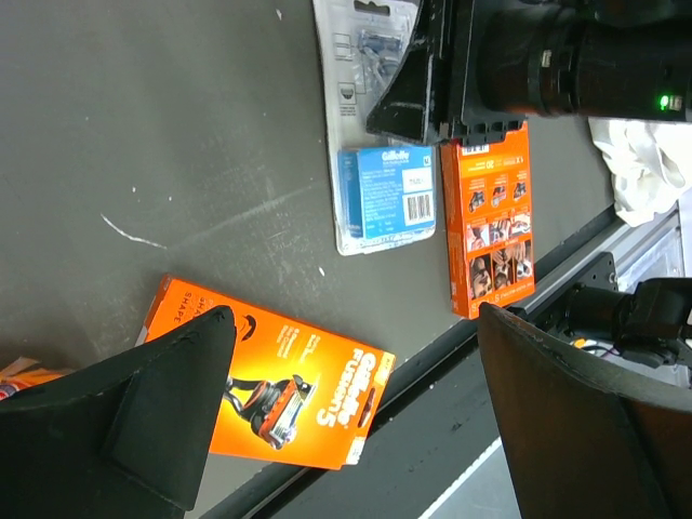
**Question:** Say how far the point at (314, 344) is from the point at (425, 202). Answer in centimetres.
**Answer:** 14.9 centimetres

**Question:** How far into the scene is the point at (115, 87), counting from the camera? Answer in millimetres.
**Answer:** 244 millimetres

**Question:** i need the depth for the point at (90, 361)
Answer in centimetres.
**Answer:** 25.3 centimetres

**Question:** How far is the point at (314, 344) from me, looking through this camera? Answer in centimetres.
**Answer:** 30.9 centimetres

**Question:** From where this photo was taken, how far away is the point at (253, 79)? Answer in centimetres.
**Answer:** 28.7 centimetres

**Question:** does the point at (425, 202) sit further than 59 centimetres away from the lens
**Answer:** No

